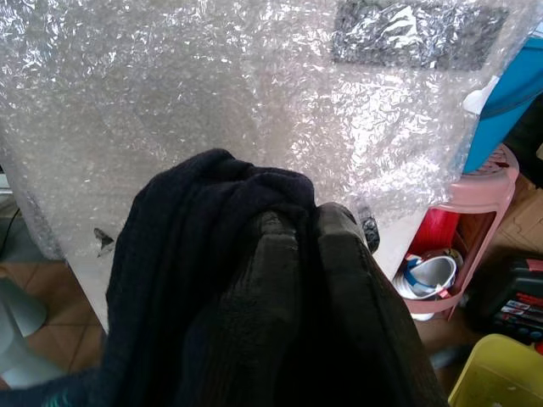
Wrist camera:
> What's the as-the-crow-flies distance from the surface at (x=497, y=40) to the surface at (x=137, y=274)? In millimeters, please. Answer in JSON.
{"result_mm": 326}
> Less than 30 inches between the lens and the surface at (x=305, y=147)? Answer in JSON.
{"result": true}
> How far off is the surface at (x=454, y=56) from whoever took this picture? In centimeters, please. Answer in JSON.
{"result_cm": 28.2}
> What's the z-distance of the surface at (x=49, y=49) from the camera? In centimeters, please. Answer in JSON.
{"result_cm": 26.0}
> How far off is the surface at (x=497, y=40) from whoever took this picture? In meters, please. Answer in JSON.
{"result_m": 0.278}
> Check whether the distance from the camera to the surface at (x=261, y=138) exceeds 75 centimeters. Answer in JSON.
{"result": false}
